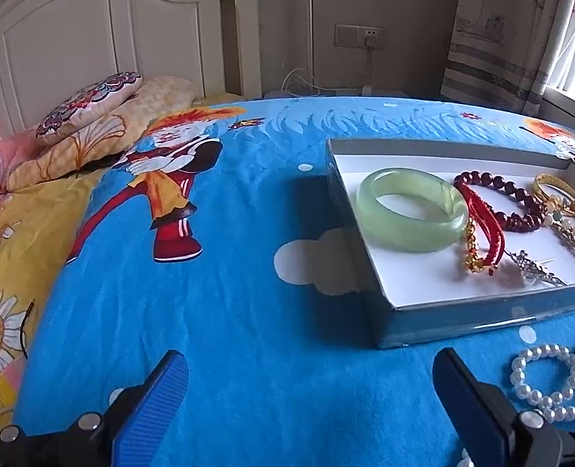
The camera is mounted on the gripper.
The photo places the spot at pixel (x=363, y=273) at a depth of 15.7 cm.
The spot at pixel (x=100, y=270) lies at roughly 19.4 cm from the camera.
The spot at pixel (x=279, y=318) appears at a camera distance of 15.9 cm.
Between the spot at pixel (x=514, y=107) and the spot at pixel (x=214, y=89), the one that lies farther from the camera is the spot at pixel (x=214, y=89).
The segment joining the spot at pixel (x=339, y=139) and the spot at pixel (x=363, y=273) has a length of 13.5 cm.
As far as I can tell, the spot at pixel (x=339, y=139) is 25.2 cm from the camera.
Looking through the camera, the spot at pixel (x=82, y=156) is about 71.2 cm away.
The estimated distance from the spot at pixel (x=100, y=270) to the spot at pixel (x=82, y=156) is 70.0 cm.
